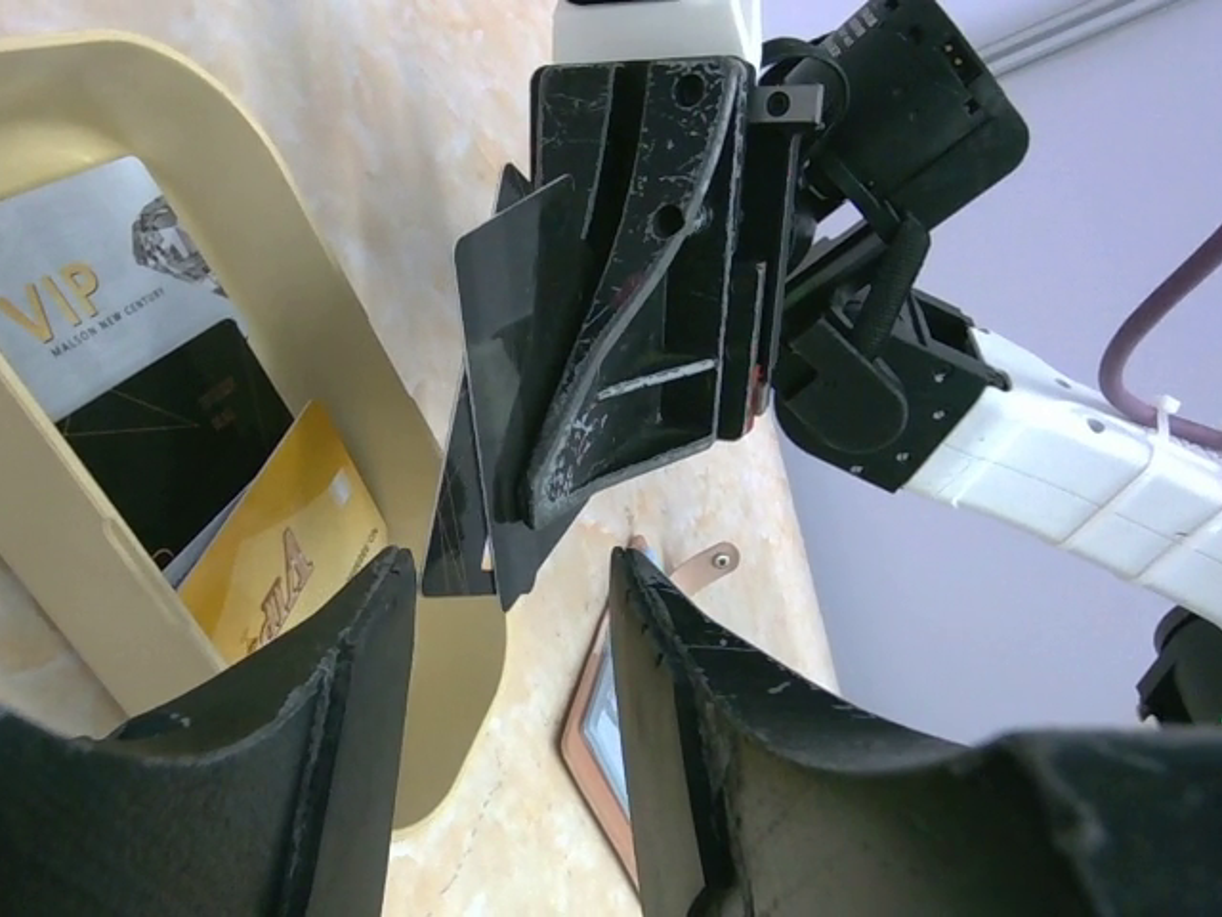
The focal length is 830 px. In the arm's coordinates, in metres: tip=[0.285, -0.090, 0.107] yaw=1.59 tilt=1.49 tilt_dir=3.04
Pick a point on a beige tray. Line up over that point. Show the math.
Beige tray: pixel (21, 109)
Spot straight below the gripper: (178, 665)
Error right in the image ≈ -0.083 m
Error up in the image ≈ 0.098 m
Image right, in the arm's axes = (cos(yaw), sin(yaw)) = (cos(1.59), sin(1.59)) = (-0.019, 1.000)
Image up, in the arm's axes = (-sin(yaw), cos(yaw)) = (-1.000, -0.019)
Move = error right * image right + error up * image up = -0.083 * (-0.019, 1.000) + 0.098 * (-1.000, -0.019) = (-0.096, -0.085) m
New position = tip + move = (0.285, -0.090) + (-0.096, -0.085) = (0.189, -0.175) m
Distance to move = sqrt((-0.096)^2 + (-0.085)^2) = 0.128 m
Lined up to begin with (within 0.02 m)? 0.128 >= 0.02, so no
